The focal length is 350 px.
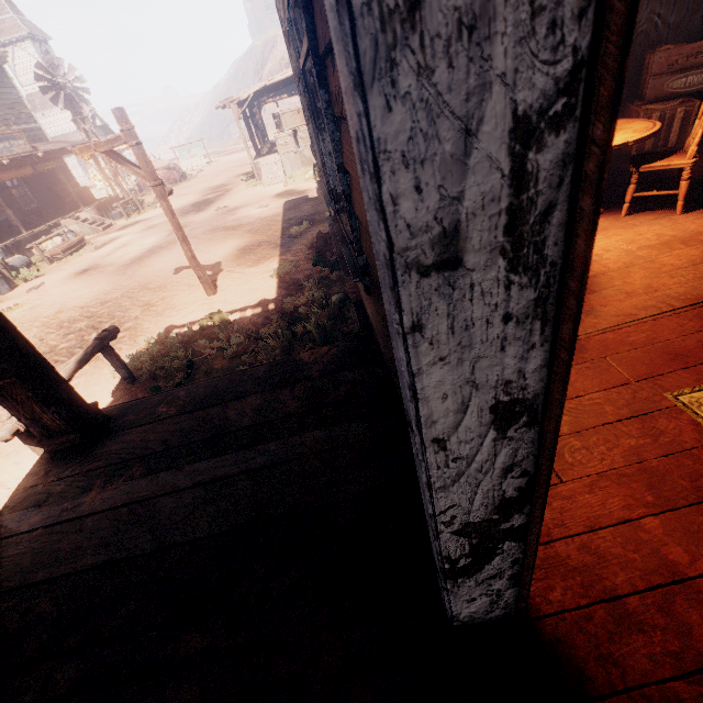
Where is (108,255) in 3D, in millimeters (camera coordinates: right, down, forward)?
(-9020, -3563, 13031)

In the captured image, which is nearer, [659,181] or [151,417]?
[151,417]

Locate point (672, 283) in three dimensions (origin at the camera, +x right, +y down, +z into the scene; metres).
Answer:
(2.58, -0.54, 2.83)

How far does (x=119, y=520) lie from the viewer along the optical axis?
220cm

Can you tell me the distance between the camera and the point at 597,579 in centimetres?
144

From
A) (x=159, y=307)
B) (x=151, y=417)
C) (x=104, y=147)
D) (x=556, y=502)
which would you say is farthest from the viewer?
(x=159, y=307)

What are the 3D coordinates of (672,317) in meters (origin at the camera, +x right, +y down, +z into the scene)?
(2.31, -0.24, 2.53)

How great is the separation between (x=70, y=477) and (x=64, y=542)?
1.94 ft

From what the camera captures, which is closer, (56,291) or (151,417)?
(151,417)

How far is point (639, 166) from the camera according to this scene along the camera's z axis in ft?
11.8

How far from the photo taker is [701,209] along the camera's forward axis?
3.68 metres

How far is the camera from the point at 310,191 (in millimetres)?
13828

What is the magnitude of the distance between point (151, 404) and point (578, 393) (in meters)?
3.35

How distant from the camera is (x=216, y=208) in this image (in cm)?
1542

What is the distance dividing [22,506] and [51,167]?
21658 millimetres

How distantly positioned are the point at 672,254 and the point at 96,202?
24990 millimetres

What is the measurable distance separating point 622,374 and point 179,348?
585 centimetres

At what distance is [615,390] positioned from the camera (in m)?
2.15

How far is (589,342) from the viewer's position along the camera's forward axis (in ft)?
8.28

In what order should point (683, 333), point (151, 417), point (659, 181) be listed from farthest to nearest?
point (659, 181) → point (151, 417) → point (683, 333)

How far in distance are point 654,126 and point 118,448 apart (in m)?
5.84

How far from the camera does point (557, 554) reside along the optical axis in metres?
1.54

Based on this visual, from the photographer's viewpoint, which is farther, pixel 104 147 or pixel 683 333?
pixel 104 147
